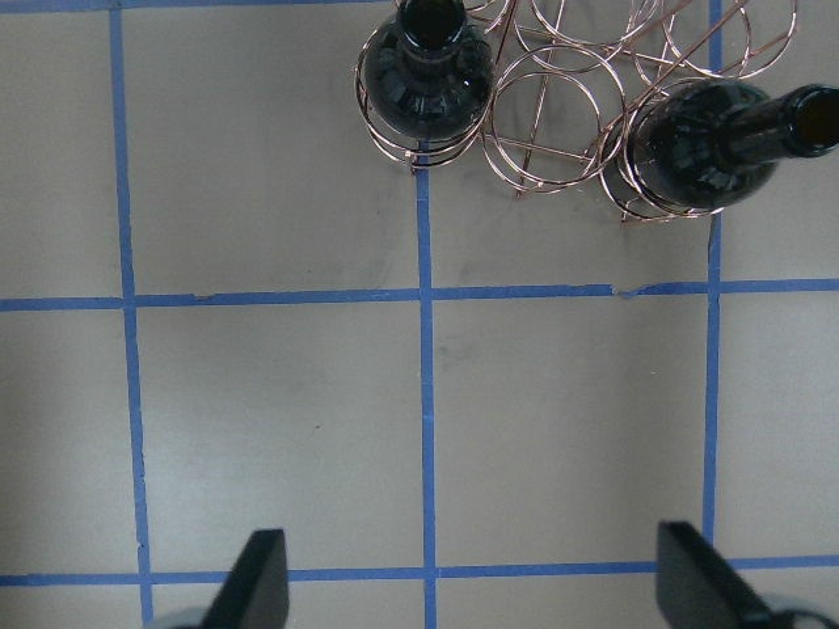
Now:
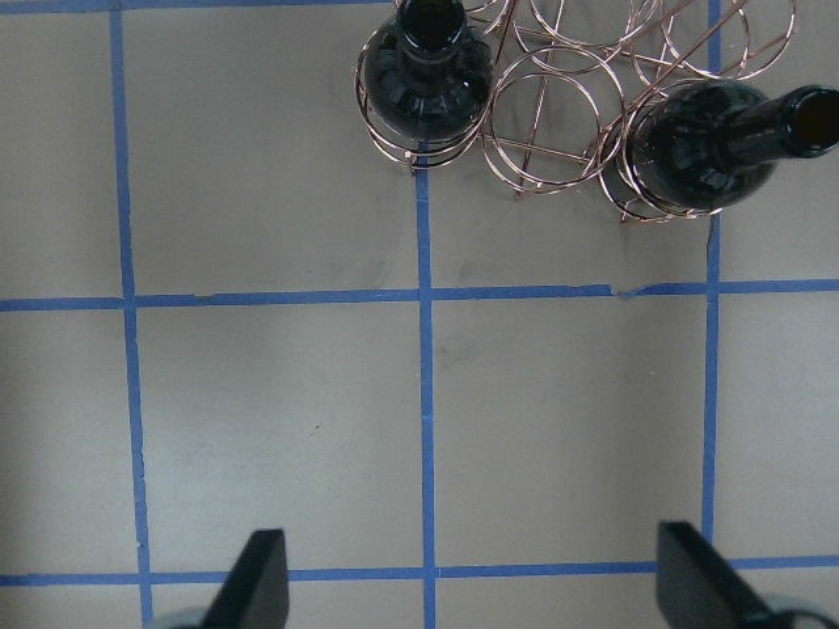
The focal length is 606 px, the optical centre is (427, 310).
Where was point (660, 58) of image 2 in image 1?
[661, 57]
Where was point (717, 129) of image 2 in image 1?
[718, 128]
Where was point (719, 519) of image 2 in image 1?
[720, 519]
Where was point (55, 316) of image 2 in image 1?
[55, 316]
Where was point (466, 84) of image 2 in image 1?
[466, 83]
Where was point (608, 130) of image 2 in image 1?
[609, 129]
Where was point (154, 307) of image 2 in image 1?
[154, 307]
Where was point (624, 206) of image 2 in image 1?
[625, 205]
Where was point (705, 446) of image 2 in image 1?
[706, 446]
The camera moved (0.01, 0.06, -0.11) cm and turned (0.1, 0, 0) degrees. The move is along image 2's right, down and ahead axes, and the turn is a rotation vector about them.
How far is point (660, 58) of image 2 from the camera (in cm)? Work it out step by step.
In image 1: (661, 57)
Lens distortion: small
With the camera's turn undone = (661, 57) rotated by (-0.1, 0, 0) degrees = (661, 58)
Shift in x = 661 - 660 = 1 px, too small to triangulate
Estimated depth ≈ 48.1 cm
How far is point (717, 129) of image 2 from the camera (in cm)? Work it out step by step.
In image 1: (718, 128)
Lens distortion: small
With the camera's turn undone = (718, 128) rotated by (-0.1, 0, 0) degrees = (718, 129)
Shift in x = 718 - 717 = 1 px, too small to triangulate
Estimated depth ≈ 30.9 cm
